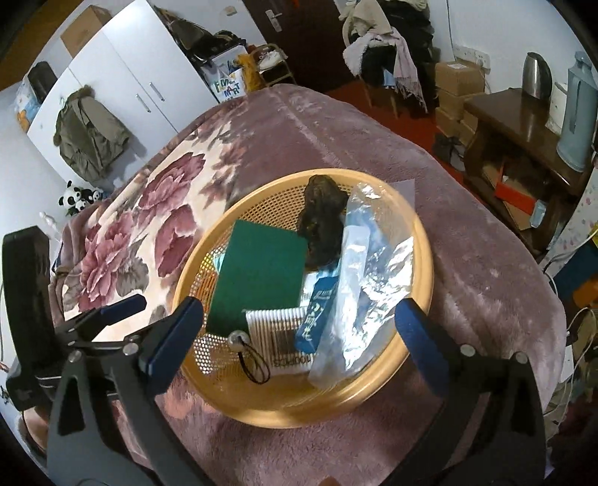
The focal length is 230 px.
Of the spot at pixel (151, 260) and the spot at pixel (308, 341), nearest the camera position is the spot at pixel (308, 341).
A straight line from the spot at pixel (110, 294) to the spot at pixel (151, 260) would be 12.5 inches long.
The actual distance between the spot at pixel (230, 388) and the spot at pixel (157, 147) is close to 75.0 inches.
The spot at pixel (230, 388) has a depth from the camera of 6.9 inches.
